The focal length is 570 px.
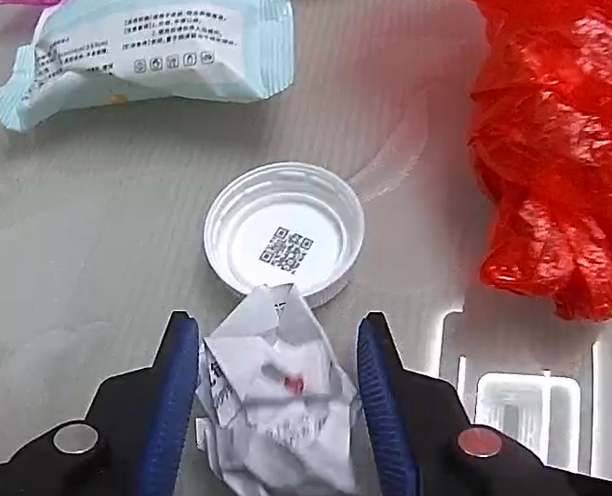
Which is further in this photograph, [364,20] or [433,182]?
[364,20]

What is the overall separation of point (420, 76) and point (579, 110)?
0.260 ft

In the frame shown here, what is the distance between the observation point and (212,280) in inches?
6.04

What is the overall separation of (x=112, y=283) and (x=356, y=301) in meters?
0.068

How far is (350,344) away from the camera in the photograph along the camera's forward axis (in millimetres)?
141

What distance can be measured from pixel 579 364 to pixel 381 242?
0.206ft

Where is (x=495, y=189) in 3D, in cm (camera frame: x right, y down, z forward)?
(4.7, -1.4, 13.7)

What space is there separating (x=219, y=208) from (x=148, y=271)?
0.093 feet

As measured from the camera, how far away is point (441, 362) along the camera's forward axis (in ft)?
0.449

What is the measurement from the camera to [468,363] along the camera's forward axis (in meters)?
0.136

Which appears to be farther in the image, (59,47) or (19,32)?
(19,32)

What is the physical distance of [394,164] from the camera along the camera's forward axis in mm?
169

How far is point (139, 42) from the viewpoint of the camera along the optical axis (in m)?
0.157

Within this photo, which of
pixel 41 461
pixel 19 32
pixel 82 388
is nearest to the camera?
pixel 41 461

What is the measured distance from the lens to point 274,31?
0.532 feet

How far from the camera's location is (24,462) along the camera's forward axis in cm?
7.0

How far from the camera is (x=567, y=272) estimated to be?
115 millimetres

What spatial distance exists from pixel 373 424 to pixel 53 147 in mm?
147

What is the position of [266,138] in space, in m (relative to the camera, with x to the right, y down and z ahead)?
(-0.012, -0.034, 0.177)

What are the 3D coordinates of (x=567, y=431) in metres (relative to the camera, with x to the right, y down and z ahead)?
(0.063, 0.045, 0.124)

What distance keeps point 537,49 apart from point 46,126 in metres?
0.164

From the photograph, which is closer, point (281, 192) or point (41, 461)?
point (41, 461)

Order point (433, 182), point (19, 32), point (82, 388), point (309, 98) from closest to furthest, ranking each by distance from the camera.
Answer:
point (82, 388)
point (433, 182)
point (309, 98)
point (19, 32)
